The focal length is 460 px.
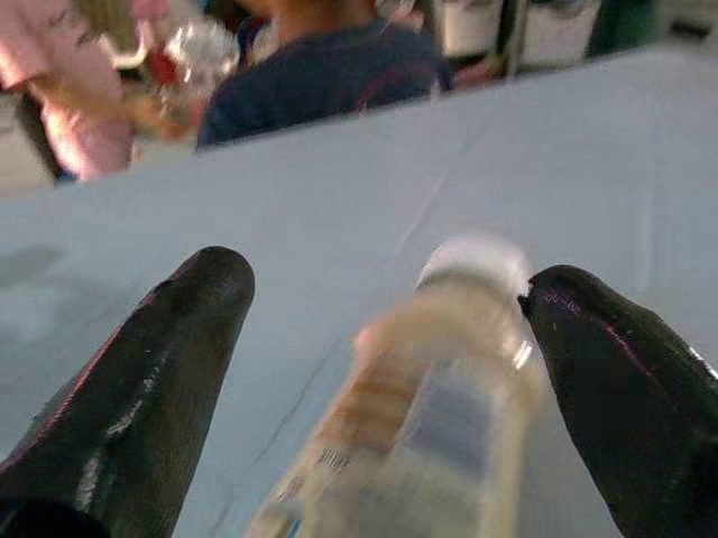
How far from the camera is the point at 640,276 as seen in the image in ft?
0.634

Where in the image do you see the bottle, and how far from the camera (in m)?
(426, 414), 0.109 m

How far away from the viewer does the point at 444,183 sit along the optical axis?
0.265 metres

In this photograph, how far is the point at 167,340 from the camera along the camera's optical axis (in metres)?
0.067

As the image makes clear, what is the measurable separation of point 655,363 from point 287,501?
0.250 feet

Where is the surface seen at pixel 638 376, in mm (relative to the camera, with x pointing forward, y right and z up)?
(68, 42, -17)

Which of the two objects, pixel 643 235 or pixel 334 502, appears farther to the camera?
pixel 643 235

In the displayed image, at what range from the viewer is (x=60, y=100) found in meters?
0.912

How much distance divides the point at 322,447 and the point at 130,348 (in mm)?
57

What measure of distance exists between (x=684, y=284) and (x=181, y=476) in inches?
7.96

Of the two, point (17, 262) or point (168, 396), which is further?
point (17, 262)

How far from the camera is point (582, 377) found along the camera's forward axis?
0.082 metres

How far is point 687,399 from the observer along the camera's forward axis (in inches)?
2.43

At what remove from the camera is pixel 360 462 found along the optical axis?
10.1cm

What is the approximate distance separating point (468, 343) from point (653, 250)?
137 mm

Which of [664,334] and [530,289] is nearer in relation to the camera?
[664,334]

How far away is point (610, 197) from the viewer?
0.793 ft

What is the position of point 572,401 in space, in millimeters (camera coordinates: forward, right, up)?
(86, 41, -26)
